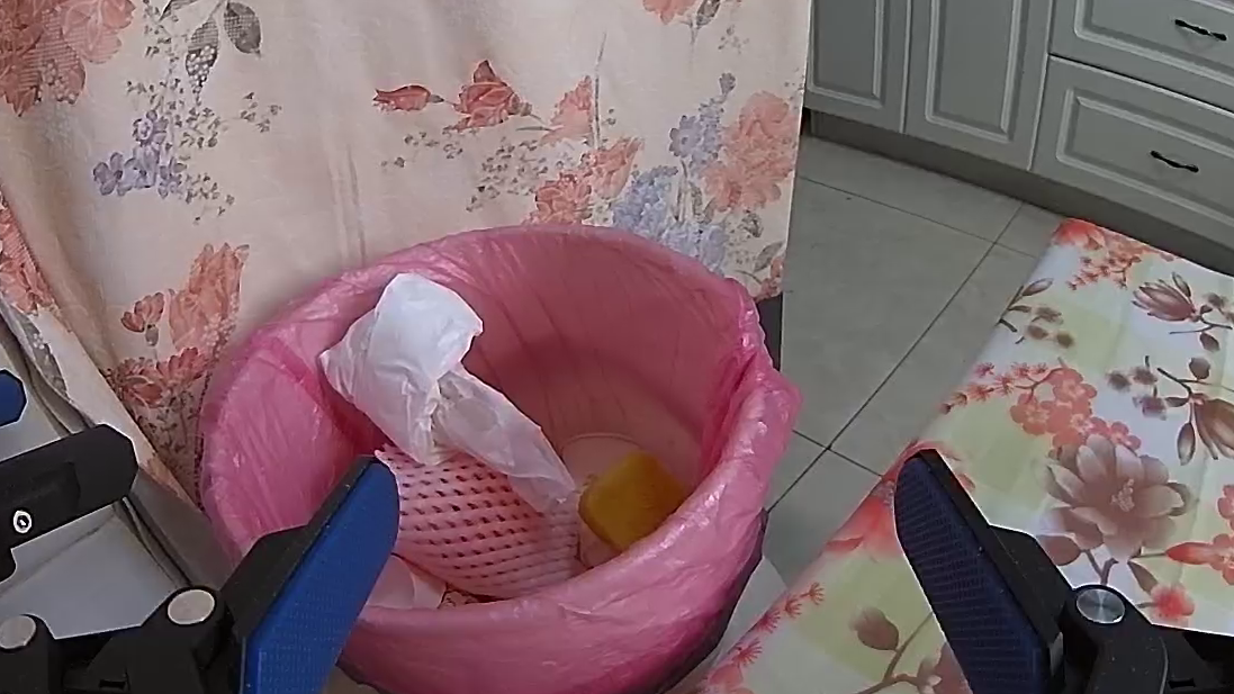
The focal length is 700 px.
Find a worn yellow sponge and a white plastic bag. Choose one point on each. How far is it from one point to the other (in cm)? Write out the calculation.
Worn yellow sponge: pixel (634, 495), depth ≈ 33.0 cm
White plastic bag: pixel (397, 363), depth ≈ 31.0 cm
Offset across the image ≈ 12.9 cm
Depth offset = 33.0 − 31.0 = 2.0 cm
Straight-line distance = √(offset across the image² + depth offset²) = √(12.9² + 2.0²) = 13.1 cm
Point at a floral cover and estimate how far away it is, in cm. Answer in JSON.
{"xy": [1191, 440], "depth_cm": 27.7}
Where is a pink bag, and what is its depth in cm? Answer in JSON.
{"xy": [610, 333], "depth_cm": 38.2}
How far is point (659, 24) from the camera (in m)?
0.500
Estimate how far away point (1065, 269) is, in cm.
40.8
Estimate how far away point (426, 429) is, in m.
0.316
